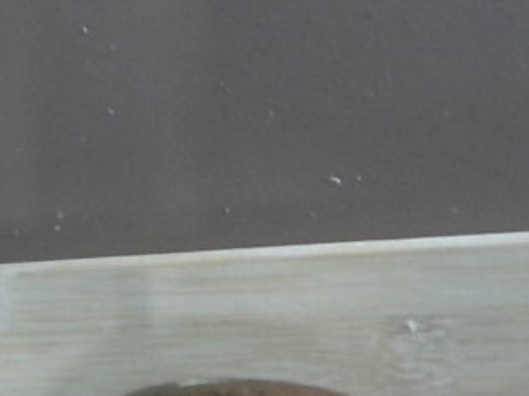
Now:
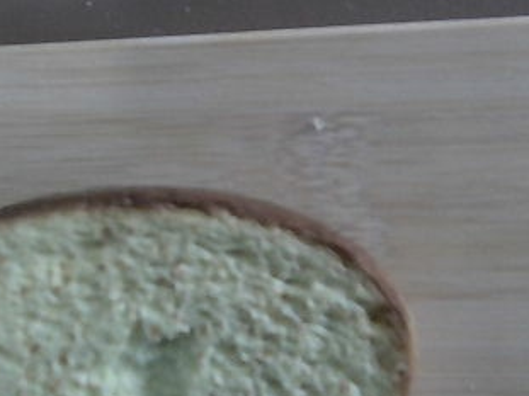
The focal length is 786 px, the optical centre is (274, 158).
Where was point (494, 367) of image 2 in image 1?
out of view
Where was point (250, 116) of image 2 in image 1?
[353, 318]
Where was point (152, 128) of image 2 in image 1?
[268, 328]
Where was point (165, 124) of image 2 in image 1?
[280, 325]
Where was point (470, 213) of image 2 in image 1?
out of view
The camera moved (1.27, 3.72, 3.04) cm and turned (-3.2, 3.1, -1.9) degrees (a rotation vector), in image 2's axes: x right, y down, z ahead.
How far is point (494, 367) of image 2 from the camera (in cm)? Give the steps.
Same point in image 1: out of view, so can't triangulate
Depth by eye ≈ 15.8 cm
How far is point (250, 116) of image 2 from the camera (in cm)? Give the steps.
Same point in image 1: (353, 318)
Lens distortion: small
Without the rotation = (353, 318) rotated by (3.2, -3.1, 1.9) degrees = (305, 274)
Parallax in y = 274 - 116 = 158 px
Pixels from centre = 274 - 158 = 116 px
Depth = (focal length · move down - pixels from centre · move ahead) / parallax = (786 · 3.72 - 116 · 3.04) / 158 = (2923.92 - 352.64) / 158 = 2571.28 / 158 = 16.3 cm
